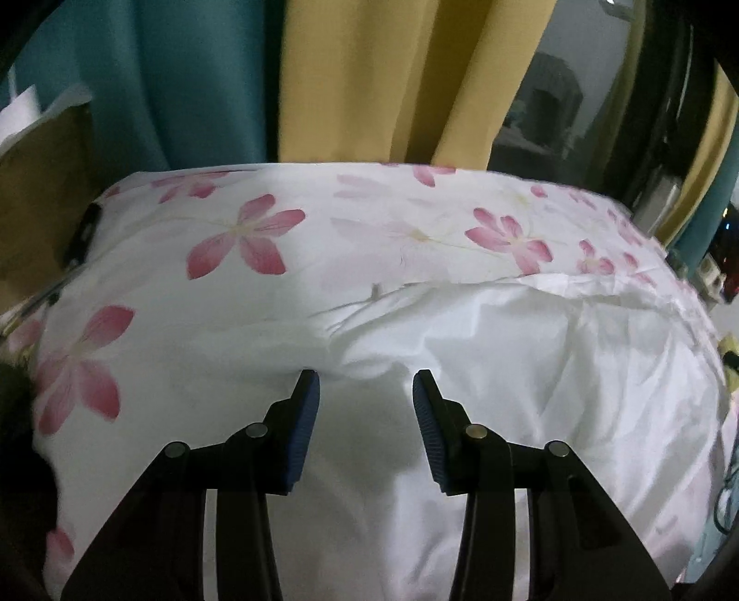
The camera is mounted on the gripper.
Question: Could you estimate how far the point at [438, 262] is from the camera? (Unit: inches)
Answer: 8

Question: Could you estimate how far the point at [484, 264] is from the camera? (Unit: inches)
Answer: 9

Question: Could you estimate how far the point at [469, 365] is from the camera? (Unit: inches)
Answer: 6

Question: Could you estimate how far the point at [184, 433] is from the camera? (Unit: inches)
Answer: 4

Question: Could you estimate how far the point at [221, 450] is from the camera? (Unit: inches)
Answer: 3

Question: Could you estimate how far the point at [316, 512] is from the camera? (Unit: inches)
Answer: 4

